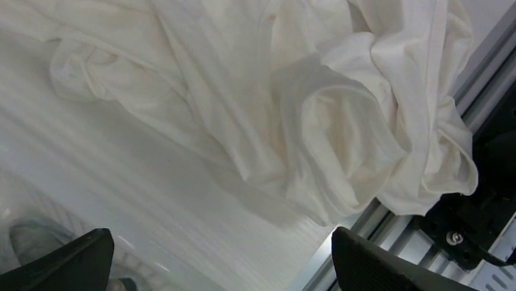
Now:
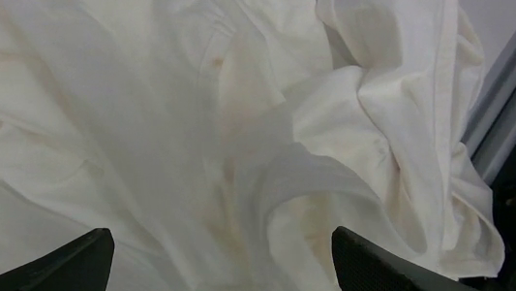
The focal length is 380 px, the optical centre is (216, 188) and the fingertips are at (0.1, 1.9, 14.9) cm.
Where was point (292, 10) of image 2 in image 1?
out of view
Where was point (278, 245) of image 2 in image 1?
[307, 136]
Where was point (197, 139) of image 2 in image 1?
[255, 70]
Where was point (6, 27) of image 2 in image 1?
out of view
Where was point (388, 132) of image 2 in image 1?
[391, 79]
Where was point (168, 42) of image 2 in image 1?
[239, 3]
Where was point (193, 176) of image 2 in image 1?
[250, 97]
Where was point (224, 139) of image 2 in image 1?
[272, 73]
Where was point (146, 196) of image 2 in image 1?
[218, 110]
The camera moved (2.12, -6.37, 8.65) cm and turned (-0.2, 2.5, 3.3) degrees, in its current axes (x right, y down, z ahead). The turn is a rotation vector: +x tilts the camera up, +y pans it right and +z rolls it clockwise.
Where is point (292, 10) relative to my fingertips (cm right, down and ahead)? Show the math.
In image 1: out of view, so can't triangulate
Depth by eye ≈ 24.7 cm
Right of the camera = (x − centre x) × depth / focal length = (292 − 216) × 24.7 / 380 = 4.9 cm
Down from the camera = (y − centre y) × depth / focal length = (10 − 188) × 24.7 / 380 = -11.6 cm
From the fingertips = (right, down, depth) − fingertips = (4.9, -11.6, 24.7) − (0.1, 1.9, 14.9) = (4.8, -13.5, 9.8) cm
Between the fingers? no
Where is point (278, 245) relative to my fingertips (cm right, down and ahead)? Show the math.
In image 1: (307, 136)
Lens distortion: small
With the camera's turn undone = (307, 136) rotated by (0.2, -2.5, -3.3) degrees = (287, 131)
Parallax in y = 131 − 245 = -114 px
Pixels from centre = 131 − 188 = -57 px
Depth = (focal length × move down − pixels from centre × move ahead) / parallax = (380 × (-6.37) − (-57) × 8.65) / (-114) = (-2420.6 − (-493.05)) / (-114) = -1927.55 / (-114) = 16.9 cm
Right of the camera = (x − centre x) × depth / focal length = (278 − 216) × 16.9 / 380 = 2.8 cm
Down from the camera = (y − centre y) × depth / focal length = (245 − 188) × 16.9 / 380 = 2.5 cm
From the fingertips = (right, down, depth) − fingertips = (2.8, 2.5, 16.9) − (0.1, 1.9, 14.9) = (2.7, 0.6, 2.0) cm
Between the fingers? no
